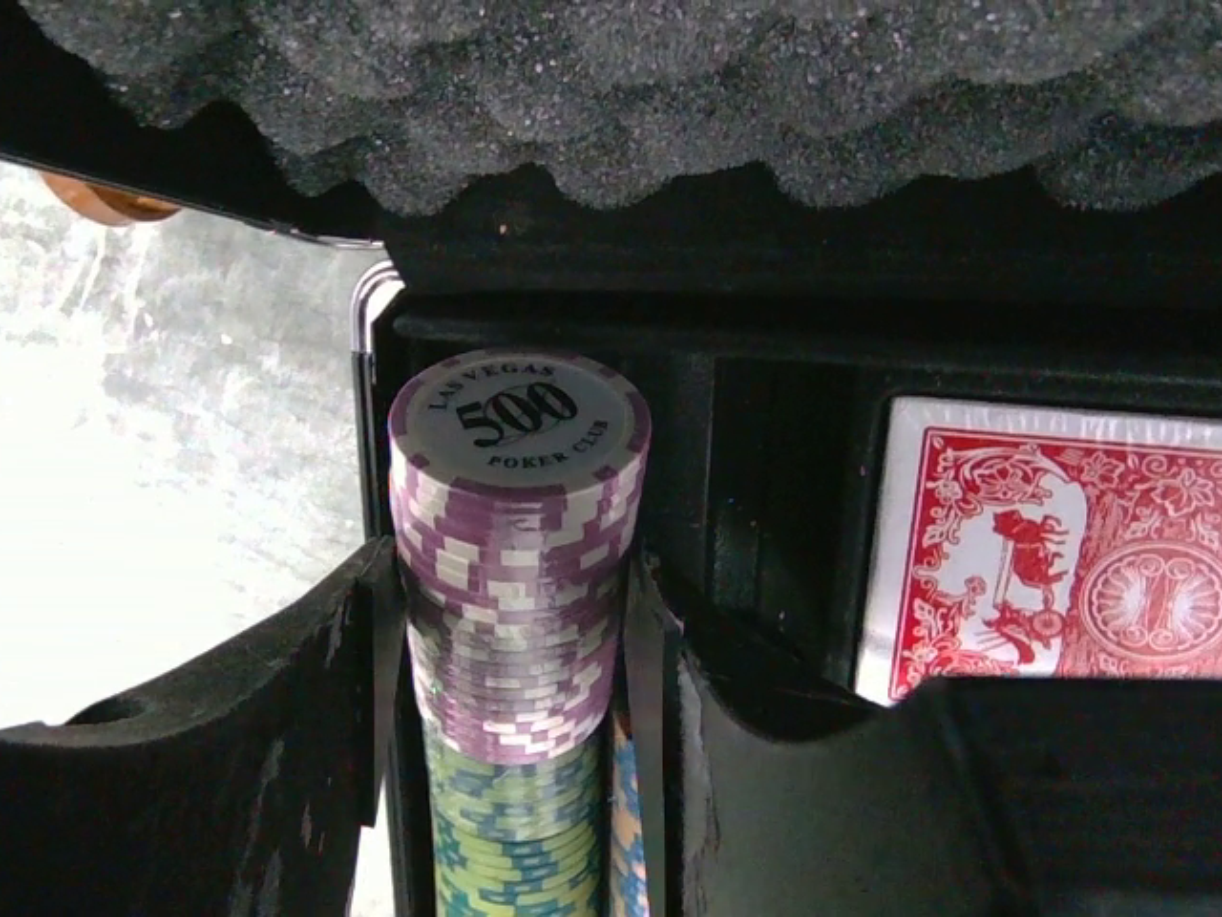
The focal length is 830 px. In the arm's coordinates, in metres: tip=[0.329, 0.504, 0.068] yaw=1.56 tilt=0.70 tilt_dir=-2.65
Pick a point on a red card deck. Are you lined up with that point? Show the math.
Red card deck: pixel (1112, 545)
Where the gripper would land if lowered vertically: (519, 558)
Offset right in the picture ≈ 0.096 m
Offset up in the picture ≈ 0.006 m
Picture right, in the arm's axes = (cos(yaw), sin(yaw)) = (cos(1.56), sin(1.56)) = (0.011, 1.000)
Picture up, in the arm's axes = (-sin(yaw), cos(yaw)) = (-1.000, 0.011)
Move = offset right × picture right + offset up × picture up = 0.096 × (0.011, 1.000) + 0.006 × (-1.000, 0.011) = (-0.005, 0.096) m
Target = tip + move = (0.329, 0.504) + (-0.005, 0.096) = (0.324, 0.600) m
Distance to move = √((-0.005)² + 0.096²) = 0.096 m
Lined up (within 0.02 m)? 0.096 ≥ 0.02, so no
